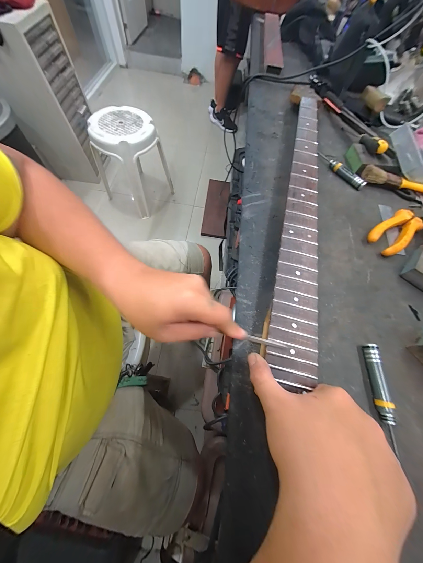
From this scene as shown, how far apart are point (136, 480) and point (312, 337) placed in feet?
1.309

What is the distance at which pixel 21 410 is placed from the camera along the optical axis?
0.573 feet

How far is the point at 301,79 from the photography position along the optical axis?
1.802 feet

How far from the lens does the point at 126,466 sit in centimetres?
34.6

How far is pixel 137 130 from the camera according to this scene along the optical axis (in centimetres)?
95.5

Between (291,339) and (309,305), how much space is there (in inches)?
2.12

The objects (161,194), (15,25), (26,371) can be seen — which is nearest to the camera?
(26,371)

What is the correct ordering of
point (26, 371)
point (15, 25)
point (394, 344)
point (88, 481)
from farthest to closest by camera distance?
point (15, 25) > point (88, 481) > point (394, 344) > point (26, 371)

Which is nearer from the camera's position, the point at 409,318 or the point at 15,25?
the point at 409,318

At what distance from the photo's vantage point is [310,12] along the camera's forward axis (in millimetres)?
619

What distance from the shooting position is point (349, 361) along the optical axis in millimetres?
259

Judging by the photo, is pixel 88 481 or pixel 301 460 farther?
pixel 88 481

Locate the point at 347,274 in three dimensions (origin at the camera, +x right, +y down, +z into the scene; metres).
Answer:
(0.226, -0.012, 0.318)

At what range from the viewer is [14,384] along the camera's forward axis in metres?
0.173

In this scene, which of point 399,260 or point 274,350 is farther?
point 399,260

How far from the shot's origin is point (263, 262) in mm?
316

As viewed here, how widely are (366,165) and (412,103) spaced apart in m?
0.360

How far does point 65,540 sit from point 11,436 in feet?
2.197

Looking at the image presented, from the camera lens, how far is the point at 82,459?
0.332 metres

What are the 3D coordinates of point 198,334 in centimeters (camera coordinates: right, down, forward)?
(-1.5, 6.1, 22.2)

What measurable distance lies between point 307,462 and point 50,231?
1.123 feet

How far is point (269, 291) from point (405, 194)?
0.387m

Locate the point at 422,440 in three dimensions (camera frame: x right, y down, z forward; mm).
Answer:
(251, 189, 227)
